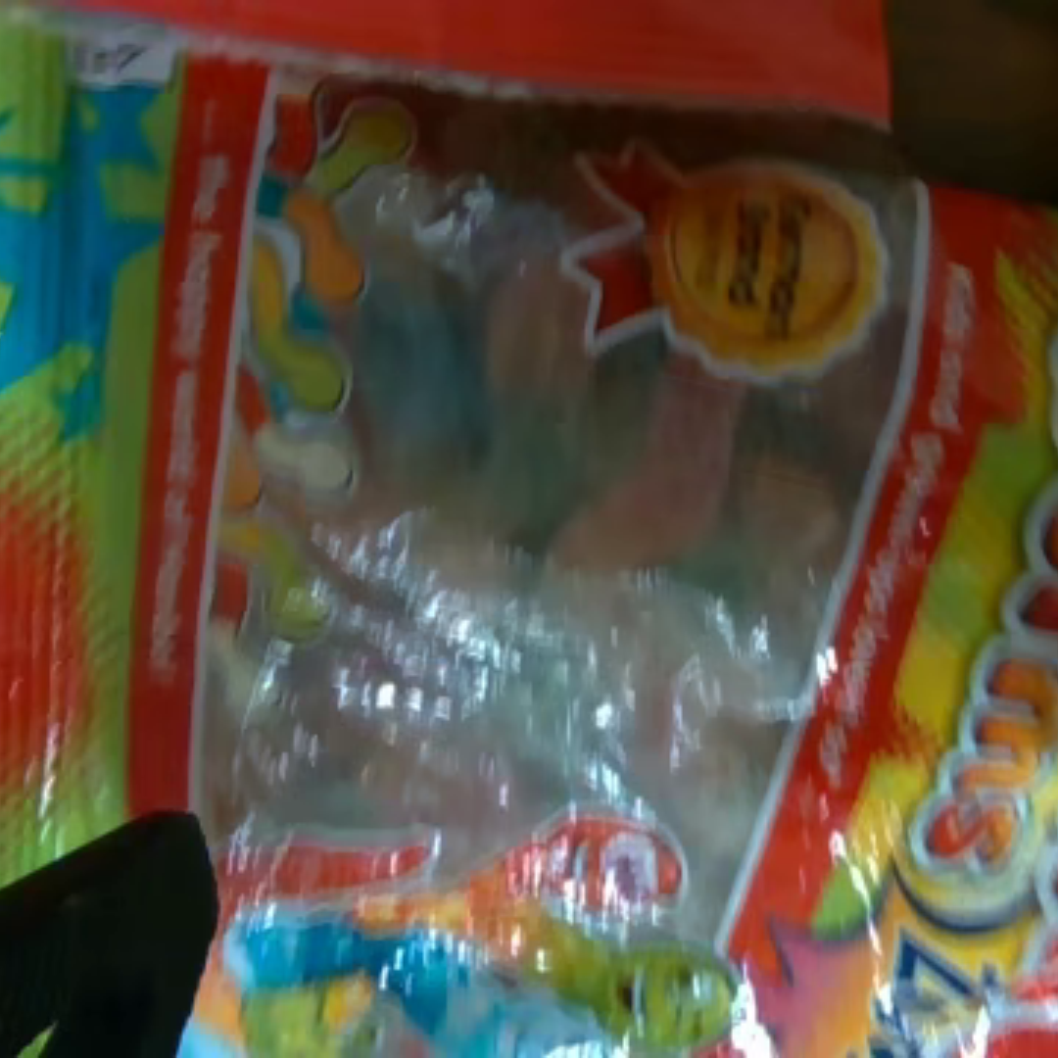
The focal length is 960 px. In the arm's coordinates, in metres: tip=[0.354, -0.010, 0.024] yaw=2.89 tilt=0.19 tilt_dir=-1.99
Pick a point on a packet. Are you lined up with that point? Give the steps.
Packet: pixel (656, 768)
Where the gripper would land: (627, 725)
Offset right in the picture ≈ 0.004 m
Offset up in the picture ≈ -0.006 m
Picture right, in the arm's axes = (cos(yaw), sin(yaw)) = (cos(2.89), sin(2.89)) = (-0.969, 0.249)
Picture up, in the arm's axes = (-sin(yaw), cos(yaw)) = (-0.249, -0.969)
Move = offset right × picture right + offset up × picture up = 0.004 × (-0.969, 0.249) + (-0.006) × (-0.249, -0.969) = (-0.002, 0.007) m
Goal = tip + move = (0.354, -0.010) + (-0.002, 0.007) = (0.352, -0.003) m
Length of the move = √((-0.002)² + 0.007²) = 0.007 m
Lined up (within 0.02 m)? 0.007 < 0.02, so yes
